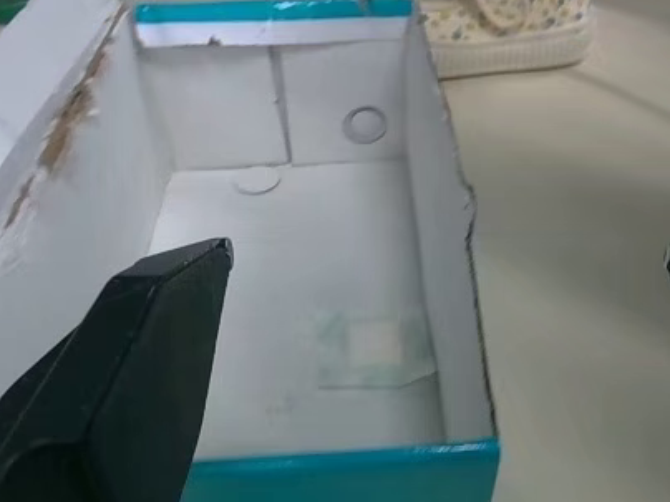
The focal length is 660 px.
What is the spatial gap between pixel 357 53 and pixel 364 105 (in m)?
0.026

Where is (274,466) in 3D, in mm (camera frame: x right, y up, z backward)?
(-12, -42, -131)

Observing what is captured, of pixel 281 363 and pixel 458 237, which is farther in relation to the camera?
pixel 281 363

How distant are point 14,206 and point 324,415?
12.0 centimetres

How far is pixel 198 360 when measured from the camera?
90 mm

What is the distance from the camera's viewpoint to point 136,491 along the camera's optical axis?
0.070 meters

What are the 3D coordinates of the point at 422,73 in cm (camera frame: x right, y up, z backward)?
(3.4, 7.0, -25.1)

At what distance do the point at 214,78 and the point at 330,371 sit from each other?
0.461 ft

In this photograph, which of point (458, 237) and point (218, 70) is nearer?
point (458, 237)

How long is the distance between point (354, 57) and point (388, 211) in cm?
7.2

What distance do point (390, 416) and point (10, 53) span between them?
194 millimetres

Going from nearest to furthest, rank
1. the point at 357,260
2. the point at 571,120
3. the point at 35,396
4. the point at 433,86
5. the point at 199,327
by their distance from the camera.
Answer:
the point at 35,396, the point at 199,327, the point at 433,86, the point at 357,260, the point at 571,120

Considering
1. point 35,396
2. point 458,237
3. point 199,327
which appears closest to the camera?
point 35,396

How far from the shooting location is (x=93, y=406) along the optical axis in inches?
2.49

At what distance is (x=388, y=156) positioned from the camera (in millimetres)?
328

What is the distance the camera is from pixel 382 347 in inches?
9.91

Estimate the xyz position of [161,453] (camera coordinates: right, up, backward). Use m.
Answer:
(-0.019, -0.023, -0.076)

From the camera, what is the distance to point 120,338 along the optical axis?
0.230 feet

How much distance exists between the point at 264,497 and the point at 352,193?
19.5 cm

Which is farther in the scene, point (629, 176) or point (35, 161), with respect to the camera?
point (629, 176)

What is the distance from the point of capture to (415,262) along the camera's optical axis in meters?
0.281

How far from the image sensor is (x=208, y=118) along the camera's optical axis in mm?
307

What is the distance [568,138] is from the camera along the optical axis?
13.25 inches
